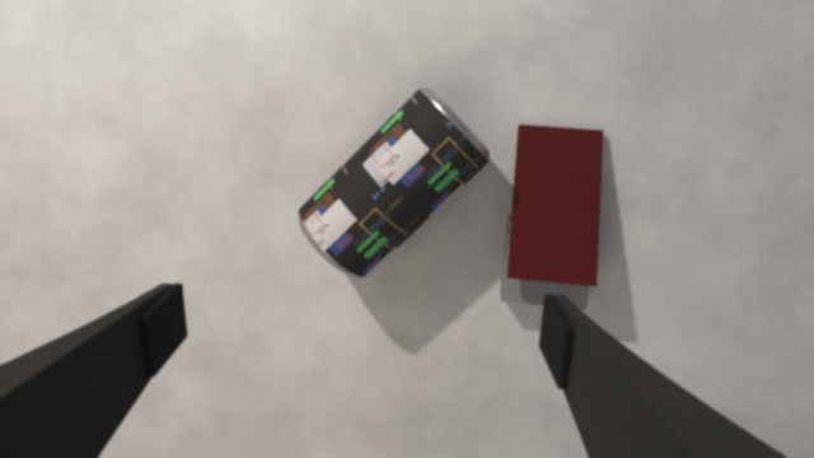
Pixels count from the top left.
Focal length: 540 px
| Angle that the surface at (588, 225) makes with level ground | 19 deg |
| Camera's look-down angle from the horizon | 80 deg |
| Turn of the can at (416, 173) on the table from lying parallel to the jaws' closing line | 46 deg |
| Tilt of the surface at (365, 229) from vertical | 73 deg |
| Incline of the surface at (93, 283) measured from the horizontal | 0 deg |
